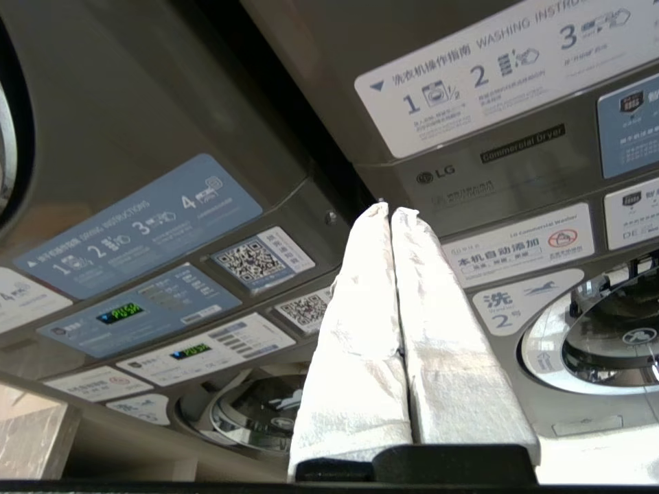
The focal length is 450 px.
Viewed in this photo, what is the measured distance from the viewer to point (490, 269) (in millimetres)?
582

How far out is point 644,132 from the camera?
0.404 m

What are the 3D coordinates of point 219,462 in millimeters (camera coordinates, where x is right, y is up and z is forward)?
(-320, -621, 1269)

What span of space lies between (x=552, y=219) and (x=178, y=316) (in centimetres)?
50.4

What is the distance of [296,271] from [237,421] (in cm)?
65.6

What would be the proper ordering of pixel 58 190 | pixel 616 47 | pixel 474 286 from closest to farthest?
pixel 616 47 → pixel 58 190 → pixel 474 286

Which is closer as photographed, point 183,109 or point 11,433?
point 183,109

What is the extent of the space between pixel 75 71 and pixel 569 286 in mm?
632

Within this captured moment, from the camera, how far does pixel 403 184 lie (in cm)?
45.9

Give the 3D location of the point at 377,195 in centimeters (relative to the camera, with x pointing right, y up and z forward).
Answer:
(5.3, 5.6, 48.8)

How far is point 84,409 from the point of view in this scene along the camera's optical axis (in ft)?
3.106

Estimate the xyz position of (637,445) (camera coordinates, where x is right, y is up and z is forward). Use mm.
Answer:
(811, -525, 1112)

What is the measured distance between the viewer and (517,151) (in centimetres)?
42.1

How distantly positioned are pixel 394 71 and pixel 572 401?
92.3cm

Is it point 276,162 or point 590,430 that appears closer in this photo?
point 276,162

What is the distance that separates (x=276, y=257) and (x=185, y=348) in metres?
0.270

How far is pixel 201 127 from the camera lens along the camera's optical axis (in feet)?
1.340

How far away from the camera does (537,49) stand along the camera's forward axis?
1.115ft

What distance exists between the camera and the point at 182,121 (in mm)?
401

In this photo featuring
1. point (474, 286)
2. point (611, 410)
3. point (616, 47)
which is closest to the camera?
point (616, 47)

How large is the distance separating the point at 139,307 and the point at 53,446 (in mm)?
533

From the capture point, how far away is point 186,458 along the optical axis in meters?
1.238

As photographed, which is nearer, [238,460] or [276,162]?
[276,162]
